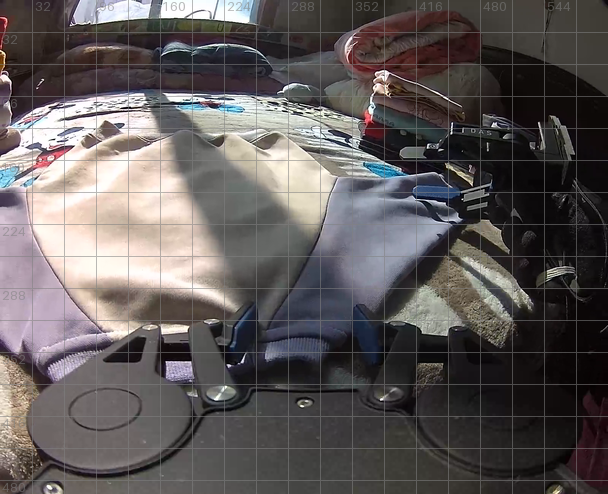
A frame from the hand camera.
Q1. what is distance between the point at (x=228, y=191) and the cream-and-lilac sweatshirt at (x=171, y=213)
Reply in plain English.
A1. The Euclidean distance from the point at (x=228, y=191) to the cream-and-lilac sweatshirt at (x=171, y=213) measures 0.065 m.

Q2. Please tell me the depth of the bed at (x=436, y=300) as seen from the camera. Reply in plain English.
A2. The bed at (x=436, y=300) is at a depth of 0.201 m.

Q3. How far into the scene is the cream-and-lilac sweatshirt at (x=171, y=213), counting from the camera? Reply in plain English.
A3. From the look of it, the cream-and-lilac sweatshirt at (x=171, y=213) is 0.206 m from the camera.

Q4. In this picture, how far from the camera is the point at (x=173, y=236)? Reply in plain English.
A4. From the look of it, the point at (x=173, y=236) is 0.184 m from the camera.

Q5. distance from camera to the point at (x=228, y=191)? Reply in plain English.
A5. The distance from the camera to the point at (x=228, y=191) comes out to 0.255 m.

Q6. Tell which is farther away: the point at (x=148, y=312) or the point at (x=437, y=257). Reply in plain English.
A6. Depth comparison of the point at (x=148, y=312) and the point at (x=437, y=257): the farther is the point at (x=437, y=257).

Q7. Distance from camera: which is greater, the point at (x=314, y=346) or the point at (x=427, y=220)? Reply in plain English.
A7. Of the point at (x=314, y=346) and the point at (x=427, y=220), the more remote from the camera is the point at (x=427, y=220).

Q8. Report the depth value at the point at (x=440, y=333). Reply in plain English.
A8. The depth of the point at (x=440, y=333) is 0.175 m.

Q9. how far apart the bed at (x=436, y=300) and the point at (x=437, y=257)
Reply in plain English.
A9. The segment joining the bed at (x=436, y=300) and the point at (x=437, y=257) has a length of 0.063 m.

